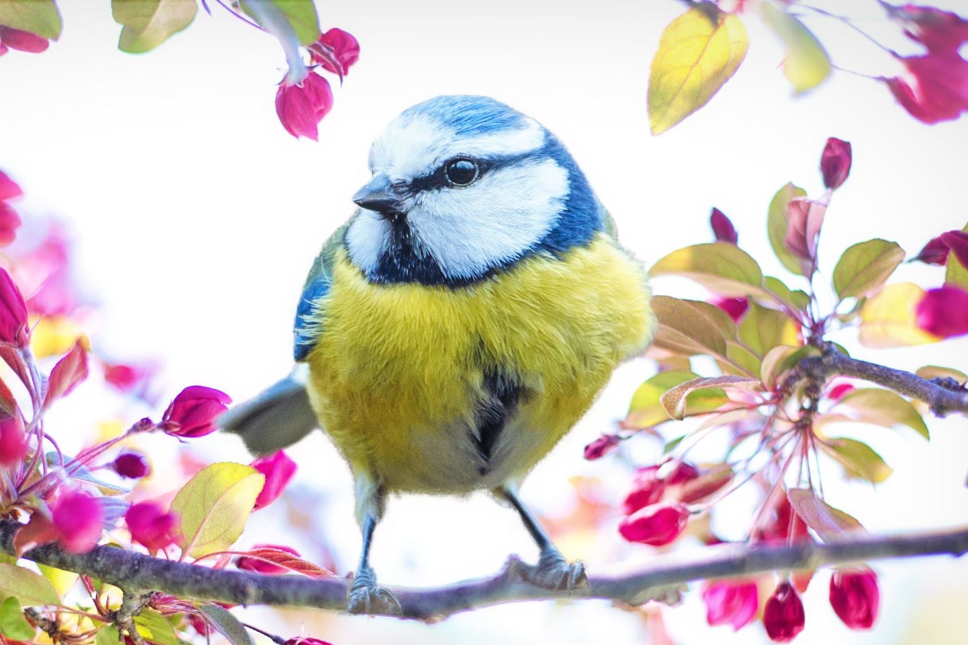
1. i need the depth for the bird @ <456, 320>
[mm] No need to be exact. Leave out the unit.
212
2. What distance is the spot at pixel <528, 354> from the camera at, in mm? No need to be exact. Leave out the unit.
212
3. please estimate depth for the spot at pixel <344, 387>
[mm] No need to be exact. Leave out the unit.
219
4. Please report the distance between the lens and the spot at pixel <536, 204>. [mm] No need to be exact. Leave out the unit.
222
